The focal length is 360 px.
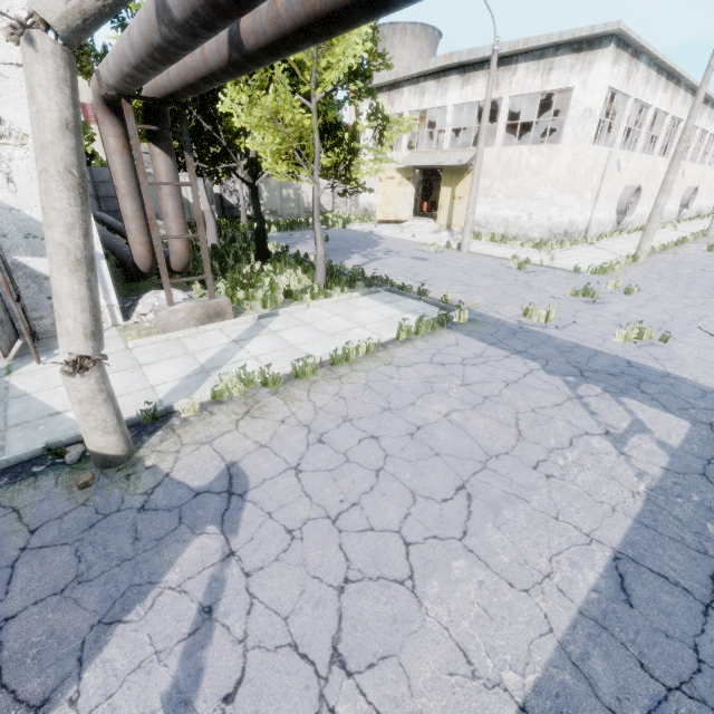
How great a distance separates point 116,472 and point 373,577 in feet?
11.7

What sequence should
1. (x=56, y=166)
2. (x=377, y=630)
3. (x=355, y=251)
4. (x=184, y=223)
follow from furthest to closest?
(x=355, y=251)
(x=184, y=223)
(x=56, y=166)
(x=377, y=630)

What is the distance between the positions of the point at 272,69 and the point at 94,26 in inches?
318

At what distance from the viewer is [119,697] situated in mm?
2668

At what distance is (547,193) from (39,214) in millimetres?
23433

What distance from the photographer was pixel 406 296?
11.8 metres

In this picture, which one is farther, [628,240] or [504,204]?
[628,240]

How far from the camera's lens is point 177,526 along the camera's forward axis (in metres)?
3.98

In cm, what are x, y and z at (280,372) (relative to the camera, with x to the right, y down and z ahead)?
(-149, 29, 695)

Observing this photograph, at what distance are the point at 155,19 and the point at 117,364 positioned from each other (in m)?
5.75

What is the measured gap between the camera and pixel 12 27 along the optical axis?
2.88 meters

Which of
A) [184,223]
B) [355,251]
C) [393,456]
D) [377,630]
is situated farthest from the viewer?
[355,251]

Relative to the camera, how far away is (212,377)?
6879mm

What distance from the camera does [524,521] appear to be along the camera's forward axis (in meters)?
4.13

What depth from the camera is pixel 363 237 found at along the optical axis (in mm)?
23422

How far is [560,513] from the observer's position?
424cm

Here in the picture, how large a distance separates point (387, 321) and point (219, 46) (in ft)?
21.2

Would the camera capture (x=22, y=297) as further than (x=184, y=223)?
No

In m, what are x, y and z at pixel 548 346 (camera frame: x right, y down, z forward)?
(4.58, -0.25, 8.55)

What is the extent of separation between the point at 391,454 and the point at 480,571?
1838 mm

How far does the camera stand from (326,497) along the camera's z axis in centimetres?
438

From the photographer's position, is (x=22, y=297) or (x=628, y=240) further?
(x=628, y=240)

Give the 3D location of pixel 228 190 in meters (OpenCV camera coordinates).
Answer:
(-10.83, -14.02, 30.02)
